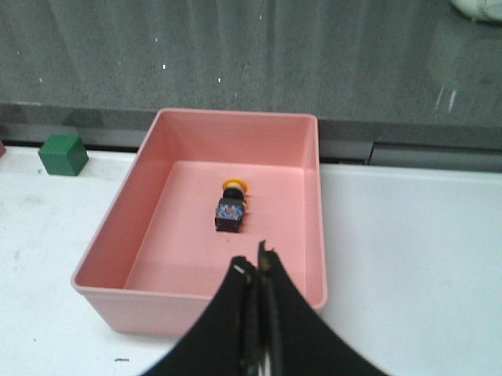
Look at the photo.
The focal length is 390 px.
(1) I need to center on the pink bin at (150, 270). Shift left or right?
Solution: Left.
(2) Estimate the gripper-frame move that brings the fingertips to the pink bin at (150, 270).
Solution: Left by 0.127m / down by 0.206m / forward by 0.314m.
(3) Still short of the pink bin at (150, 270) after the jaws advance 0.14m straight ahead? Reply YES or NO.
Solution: YES.
